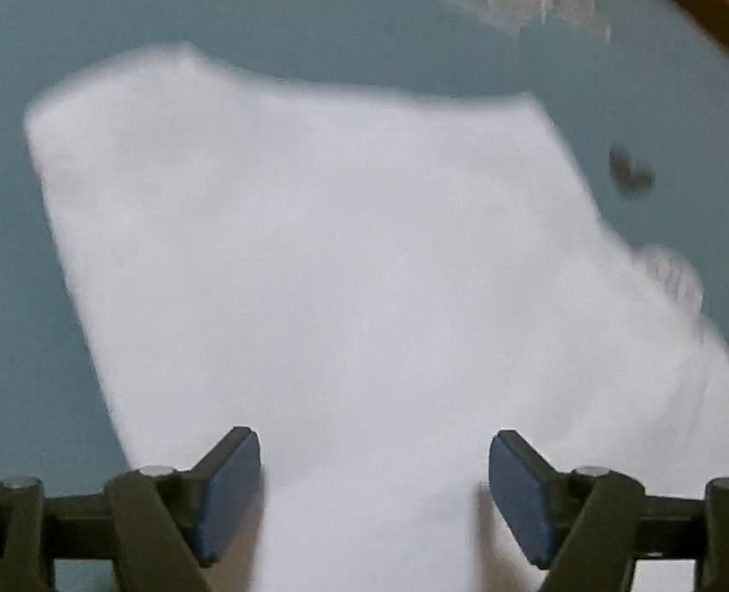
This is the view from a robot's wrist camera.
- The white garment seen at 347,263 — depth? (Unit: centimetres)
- 23.4 cm.
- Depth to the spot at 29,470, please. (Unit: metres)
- 0.167 m.
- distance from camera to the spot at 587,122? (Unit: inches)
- 15.8 in.
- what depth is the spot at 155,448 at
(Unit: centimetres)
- 17.5 cm.
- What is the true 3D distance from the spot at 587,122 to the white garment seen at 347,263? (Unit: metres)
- 0.250 m.
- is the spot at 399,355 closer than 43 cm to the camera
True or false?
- True.
